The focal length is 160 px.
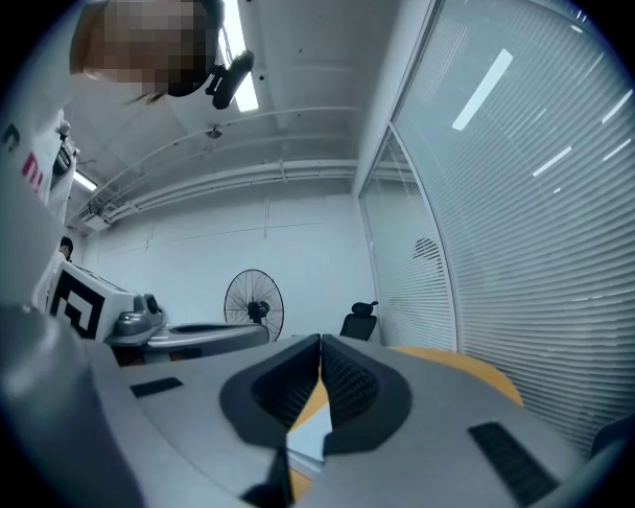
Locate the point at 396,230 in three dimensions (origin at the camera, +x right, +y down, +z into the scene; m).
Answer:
(0.666, -0.201, 1.233)

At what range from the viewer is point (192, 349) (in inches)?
3.48

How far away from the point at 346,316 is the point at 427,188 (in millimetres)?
1485

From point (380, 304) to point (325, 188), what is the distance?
188.3cm

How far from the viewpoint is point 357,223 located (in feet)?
7.129

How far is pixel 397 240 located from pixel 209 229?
8.442ft

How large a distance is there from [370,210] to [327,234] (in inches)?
25.88

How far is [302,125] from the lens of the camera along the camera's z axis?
2.081m

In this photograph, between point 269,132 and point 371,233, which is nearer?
point 371,233

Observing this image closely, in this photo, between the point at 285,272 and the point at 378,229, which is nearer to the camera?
the point at 378,229

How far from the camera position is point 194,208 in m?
2.329

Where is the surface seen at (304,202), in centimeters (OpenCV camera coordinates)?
(-20.2, -78.7, 232.7)

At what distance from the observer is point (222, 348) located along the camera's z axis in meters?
0.104

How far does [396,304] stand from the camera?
4.215ft

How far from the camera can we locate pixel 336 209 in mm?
2269

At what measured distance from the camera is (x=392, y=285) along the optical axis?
53.62 inches

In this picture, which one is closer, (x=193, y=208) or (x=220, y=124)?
(x=220, y=124)

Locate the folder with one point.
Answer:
(311, 440)
